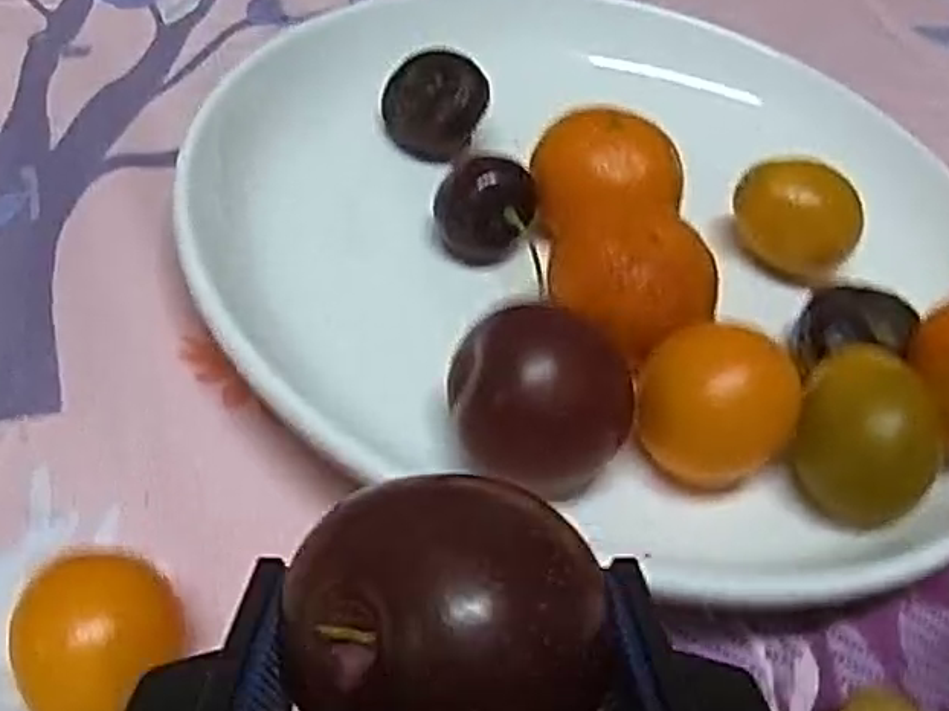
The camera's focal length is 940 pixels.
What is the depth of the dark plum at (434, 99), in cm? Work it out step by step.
True span ≈ 3.6 cm
Opposite edges: (405, 150), (461, 54)
Span in pixels = √((461 − 405)² + (150 − 54)²) = 111 px
Depth = focal length × true span / span in pixels = 940 × 3.6 / 111 = 30.5 cm
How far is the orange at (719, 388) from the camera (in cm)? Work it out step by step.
True span ≈ 3.7 cm
Opposite edges: (719, 322), (719, 487)
Span in pixels = 487 − 322 = 165 px
Depth = focal length × true span / span in pixels = 940 × 3.7 / 165 = 21.1 cm
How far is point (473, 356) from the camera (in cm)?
19.4
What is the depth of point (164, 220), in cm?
26.6
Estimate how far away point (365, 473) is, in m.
0.17
